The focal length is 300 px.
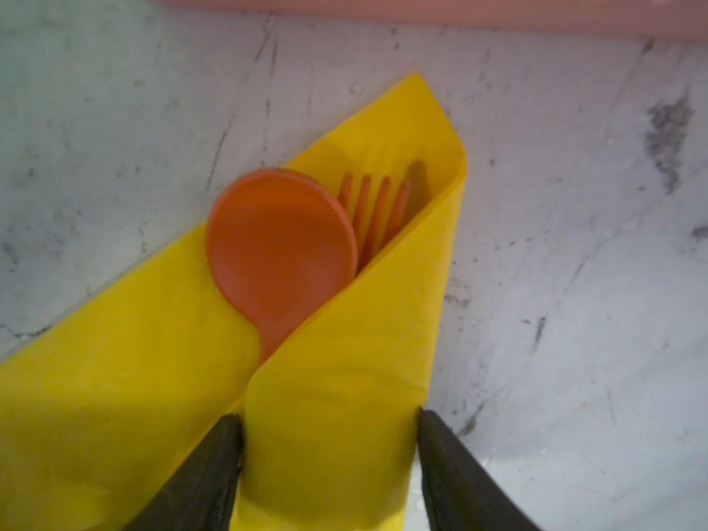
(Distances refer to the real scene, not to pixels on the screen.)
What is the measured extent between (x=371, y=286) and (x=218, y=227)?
0.04m

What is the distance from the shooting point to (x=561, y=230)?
104 millimetres

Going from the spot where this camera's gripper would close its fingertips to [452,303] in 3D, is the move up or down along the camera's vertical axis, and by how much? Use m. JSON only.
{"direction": "up", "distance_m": 0.036}

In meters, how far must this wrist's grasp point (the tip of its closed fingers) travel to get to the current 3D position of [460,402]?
0.05

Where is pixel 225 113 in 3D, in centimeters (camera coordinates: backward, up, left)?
(-8.2, 4.2, 3.8)

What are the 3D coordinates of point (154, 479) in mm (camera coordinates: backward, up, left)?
(-91, -65, 65)

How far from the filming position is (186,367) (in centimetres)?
8.8

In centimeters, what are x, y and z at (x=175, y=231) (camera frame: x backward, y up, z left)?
(-8.5, 1.0, 5.4)

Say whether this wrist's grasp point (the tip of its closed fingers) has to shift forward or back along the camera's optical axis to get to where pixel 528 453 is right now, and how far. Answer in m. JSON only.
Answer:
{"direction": "forward", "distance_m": 0.019}

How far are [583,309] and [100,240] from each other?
0.16 meters

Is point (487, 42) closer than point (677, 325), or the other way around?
point (487, 42)

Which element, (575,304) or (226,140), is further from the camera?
(575,304)

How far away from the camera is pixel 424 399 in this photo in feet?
0.30

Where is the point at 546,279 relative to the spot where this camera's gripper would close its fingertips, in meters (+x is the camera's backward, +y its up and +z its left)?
(-0.010, 0.044, -0.073)

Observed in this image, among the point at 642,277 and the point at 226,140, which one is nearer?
the point at 226,140

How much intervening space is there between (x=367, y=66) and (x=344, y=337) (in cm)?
7.3

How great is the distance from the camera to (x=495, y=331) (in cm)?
10.5

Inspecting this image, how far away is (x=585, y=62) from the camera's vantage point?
0.10m

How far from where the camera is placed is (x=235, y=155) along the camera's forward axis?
8.4 centimetres

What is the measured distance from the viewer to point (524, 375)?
0.11 meters

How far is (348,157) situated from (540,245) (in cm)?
6.8

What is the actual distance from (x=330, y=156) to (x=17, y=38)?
0.299 feet

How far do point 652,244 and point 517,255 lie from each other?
1.85 inches

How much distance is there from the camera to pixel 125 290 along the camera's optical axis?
0.272 ft

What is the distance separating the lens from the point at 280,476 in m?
0.08
